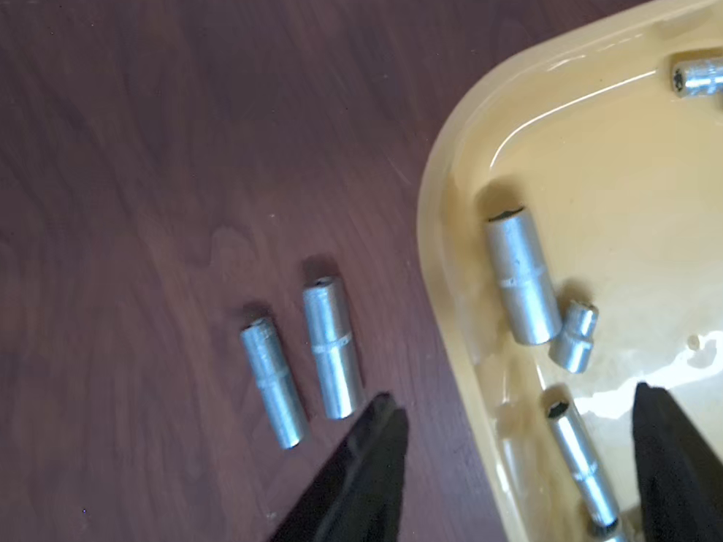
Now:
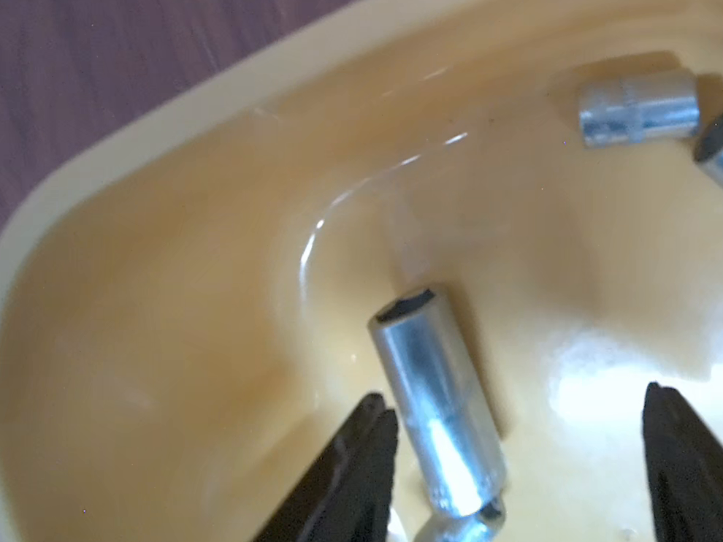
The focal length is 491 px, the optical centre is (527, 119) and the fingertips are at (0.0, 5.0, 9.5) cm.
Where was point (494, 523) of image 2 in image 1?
[588, 339]
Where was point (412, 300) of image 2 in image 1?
[513, 211]
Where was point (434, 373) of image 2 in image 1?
[527, 251]
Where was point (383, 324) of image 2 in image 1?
[494, 222]
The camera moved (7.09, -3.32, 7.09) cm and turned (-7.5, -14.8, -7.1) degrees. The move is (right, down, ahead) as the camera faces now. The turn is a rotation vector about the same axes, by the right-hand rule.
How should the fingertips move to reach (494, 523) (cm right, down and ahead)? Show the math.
Match in image 1: (588, 339)
Lens distortion: small
Without the rotation = (588, 339) rotated by (7.5, 14.8, 7.1) degrees = (692, 290)
Disparity in y = 290 − 523 = -233 px
Pixels from centre = 290 − 119 = 171 px
Depth = (focal length × move down − pixels from centre × move ahead) ÷ disparity = (491 × (-3.32) − 171 × 7.09) ÷ (-233) = (-1630.12 − 1212.39) ÷ (-233) = -2842.51 ÷ (-233) = 12.2 cm
Right of the camera ≈ -0.8 cm
Down from the camera ≈ 9.4 cm
Offset = (right, down, depth) − fingertips = (-0.8, 9.4, 12.2) − (0.0, 5.0, 9.5) = (-0.8, 4.4, 2.7) cm
Would the fingertips close on that exact spot? no
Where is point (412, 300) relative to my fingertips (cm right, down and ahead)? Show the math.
Match in image 1: (513, 211)
Lens distortion: small
Without the rotation = (513, 211) rotated by (7.5, 14.8, 7.1) degrees = (633, 152)
Disparity in x = 633 − 412 = 221 px
Pixels from centre = 633 − 527 = 106 px
Depth = (focal length × move right − pixels from centre × move ahead) ÷ disparity = (491 × 7.09 − 106 × 7.09) ÷ 221 = (3481.19 − 751.54) ÷ 221 = 2729.65 ÷ 221 = 12.4 cm
Right of the camera ≈ -2.9 cm
Down from the camera ≈ 4.3 cm
Offset = (right, down, depth) − fingertips = (-2.9, 4.3, 12.4) − (0.0, 5.0, 9.5) = (-2.9, -0.7, 2.9) cm
Would the fingertips close on that exact spot? no
